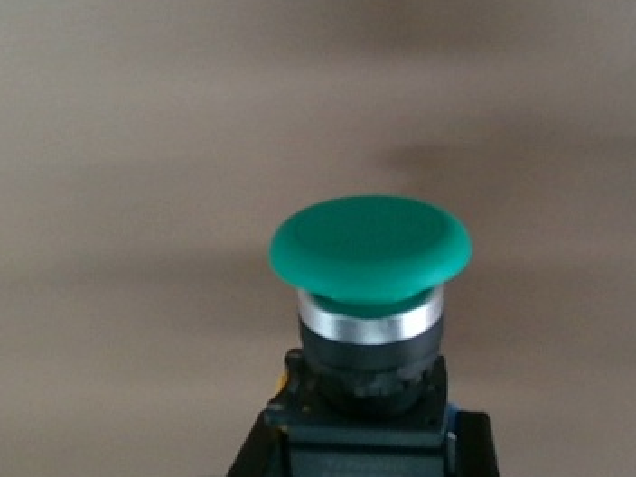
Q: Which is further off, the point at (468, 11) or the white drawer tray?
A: I don't see a white drawer tray.
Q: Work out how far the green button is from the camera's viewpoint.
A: approximately 0.134 m
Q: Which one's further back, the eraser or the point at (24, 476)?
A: This photo doesn't show any eraser.
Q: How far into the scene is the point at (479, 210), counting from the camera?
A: approximately 0.213 m
